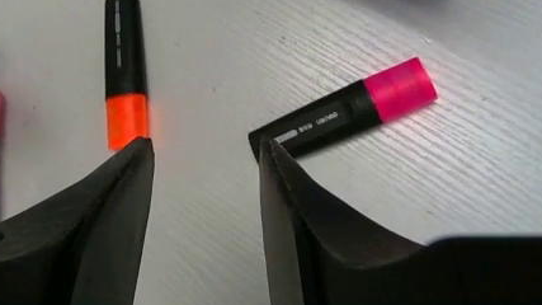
**Do I correct left or right to get aligned with the orange marker at (122, 70)?**
left

**How much farther forward along the tool axis is the orange marker at (122, 70) than the fingertips (centimetres)? Leave out the unit.**
13.2

**How far is the pink marker at (347, 115) in front of your fingers, counting only the direction they point (centimetres)? Leave out the unit.**
8.3

